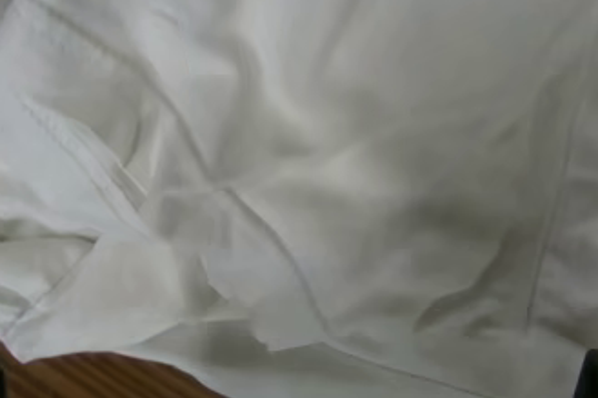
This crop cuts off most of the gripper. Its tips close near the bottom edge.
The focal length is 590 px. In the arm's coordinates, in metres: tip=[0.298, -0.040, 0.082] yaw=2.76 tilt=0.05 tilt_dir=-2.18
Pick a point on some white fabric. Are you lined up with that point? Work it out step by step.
White fabric: pixel (386, 117)
Going straight down, the gripper lands at: (290, 158)
Offset right in the picture ≈ 0.028 m
Offset up in the picture ≈ 0.013 m
Picture right, in the arm's axes = (cos(yaw), sin(yaw)) = (cos(2.76), sin(2.76)) = (-0.928, 0.372)
Picture up, in the arm's axes = (-sin(yaw), cos(yaw)) = (-0.372, -0.928)
Move = offset right * picture right + offset up * picture up = 0.028 * (-0.928, 0.372) + 0.013 * (-0.372, -0.928) = (-0.031, -0.002) m
New position = tip + move = (0.298, -0.040) + (-0.031, -0.002) = (0.267, -0.042) m
Length of the move = sqrt((-0.031)^2 + (-0.002)^2) = 0.031 m
Lined up (within 0.02 m)? 0.031 >= 0.02, so no
